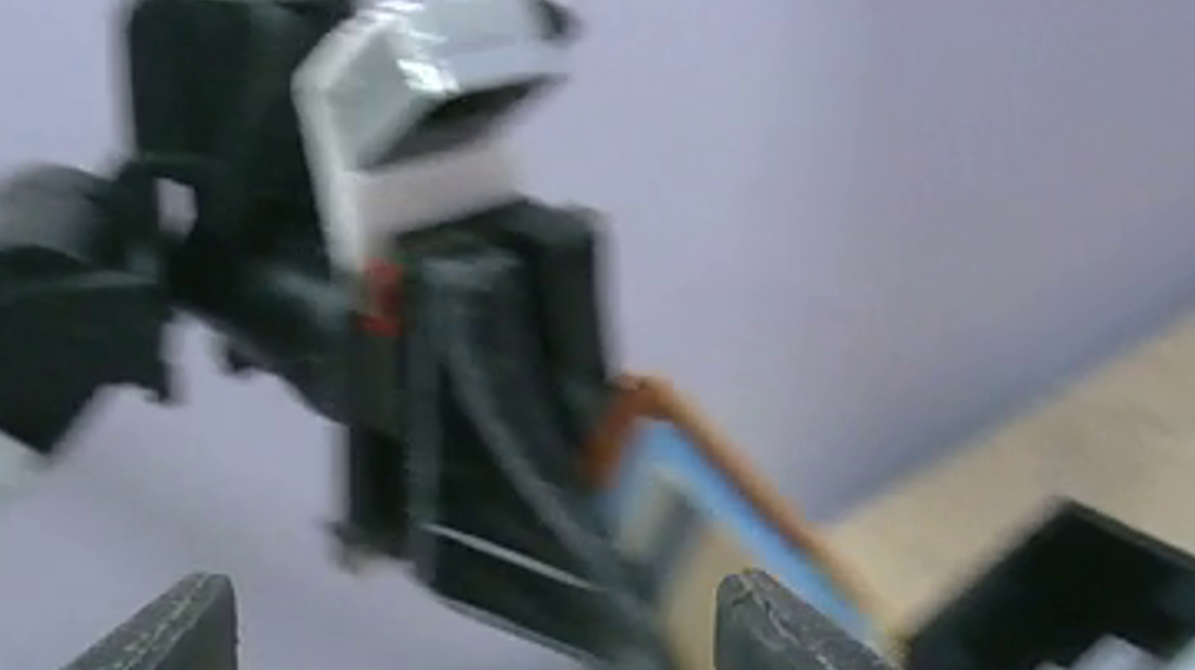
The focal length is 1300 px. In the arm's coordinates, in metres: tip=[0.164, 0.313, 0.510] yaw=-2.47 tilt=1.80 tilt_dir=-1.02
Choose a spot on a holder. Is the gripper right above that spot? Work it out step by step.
Holder: pixel (721, 506)
Going straight down, the gripper lands: below the picture
Error right in the picture ≈ 0.015 m
Error up in the picture ≈ 0.112 m
Picture right, in the arm's axes = (cos(yaw), sin(yaw)) = (cos(-2.47), sin(-2.47)) = (-0.783, -0.622)
Picture up, in the arm's axes = (-sin(yaw), cos(yaw)) = (0.622, -0.783)
Move = error right × picture right + error up × picture up = 0.015 × (-0.783, -0.622) + 0.112 × (0.622, -0.783) = (0.058, -0.097) m
New position = tip + move = (0.164, 0.313) + (0.058, -0.097) = (0.222, 0.216) m
Distance to move = √(0.058² + (-0.097)²) = 0.113 m
Lined up (within 0.02 m)? 0.113 ≥ 0.02, so no
